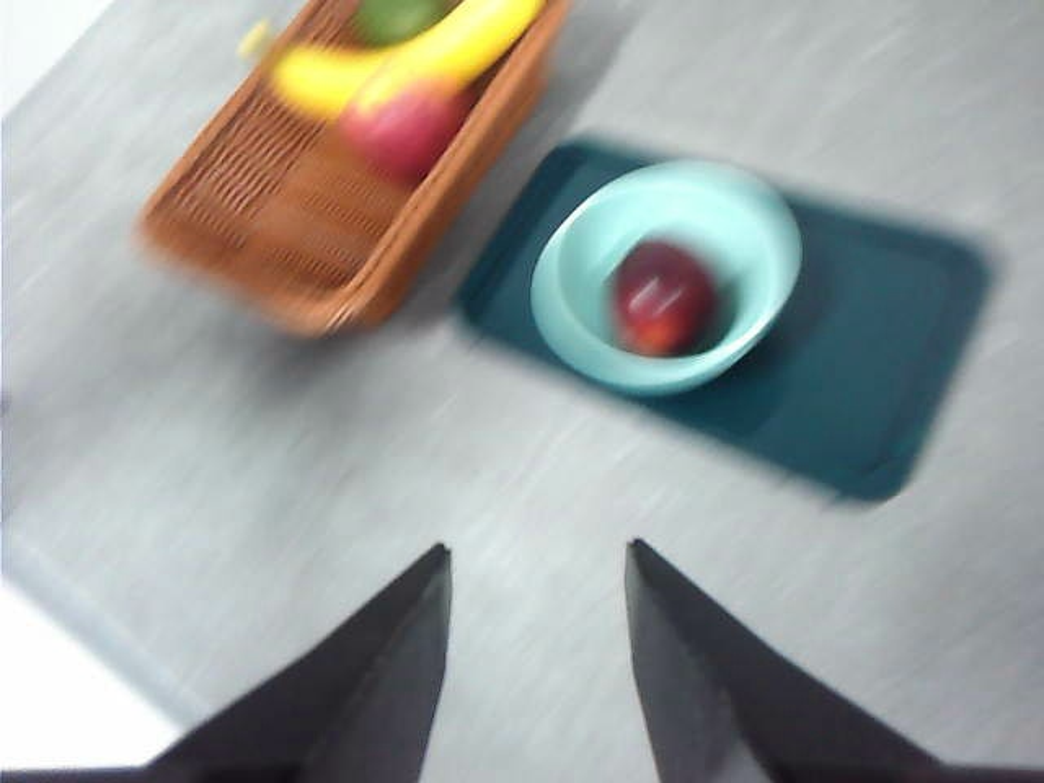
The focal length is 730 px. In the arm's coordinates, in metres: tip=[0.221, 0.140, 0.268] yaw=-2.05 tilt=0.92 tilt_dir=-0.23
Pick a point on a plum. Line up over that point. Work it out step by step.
Plum: at (664, 297)
Spot straight below the gripper: (699, 718)
Offset right in the picture ~ 0.008 m, ignoring height (the point only appears left of the landing spot because of the viewpoint)
Offset up in the picture ~ 0.181 m
Picture right, in the arm's axes = (cos(yaw), sin(yaw)) = (cos(-2.05), sin(-2.05)) = (-0.461, -0.887)
Picture up, in the arm's axes = (-sin(yaw), cos(yaw)) = (0.887, -0.461)
Move = offset right * picture right + offset up * picture up = 0.008 * (-0.461, -0.887) + 0.181 * (0.887, -0.461) = (0.157, -0.091) m
Target = tip + move = (0.221, 0.140) + (0.157, -0.091) = (0.378, 0.049) m
Distance to move = sqrt(0.157**2 + (-0.091)**2) = 0.181 m
Already lined up (within 0.02 m)? 0.181 >= 0.02, so no
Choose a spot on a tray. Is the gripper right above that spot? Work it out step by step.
Tray: at (832, 400)
Spot straight below the gripper: (699, 718)
Offset right in the picture ~ 0.081 m
Offset up in the picture ~ 0.143 m
Picture right, in the arm's axes = (cos(yaw), sin(yaw)) = (cos(-2.05), sin(-2.05)) = (-0.461, -0.887)
Picture up, in the arm's axes = (-sin(yaw), cos(yaw)) = (0.887, -0.461)
Move = offset right * picture right + offset up * picture up = 0.081 * (-0.461, -0.887) + 0.143 * (0.887, -0.461) = (0.089, -0.138) m
Target = tip + move = (0.221, 0.140) + (0.089, -0.138) = (0.310, 0.002) m
Distance to move = sqrt(0.089**2 + (-0.138)**2) = 0.164 m
Lined up (within 0.02 m)? 0.164 >= 0.02, so no
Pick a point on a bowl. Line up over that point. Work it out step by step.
Bowl: at (715, 211)
Spot straight below the gripper: (699, 718)
Offset right in the picture ~ 0.038 m
Offset up in the picture ~ 0.244 m
Picture right, in the arm's axes = (cos(yaw), sin(yaw)) = (cos(-2.05), sin(-2.05)) = (-0.461, -0.887)
Picture up, in the arm's axes = (-sin(yaw), cos(yaw)) = (0.887, -0.461)
Move = offset right * picture right + offset up * picture up = 0.038 * (-0.461, -0.887) + 0.244 * (0.887, -0.461) = (0.199, -0.146) m
Target = tip + move = (0.221, 0.140) + (0.199, -0.146) = (0.420, -0.006) m
Distance to move = sqrt(0.199**2 + (-0.146)**2) = 0.247 m
Already lined up (within 0.02 m)? 0.247 >= 0.02, so no
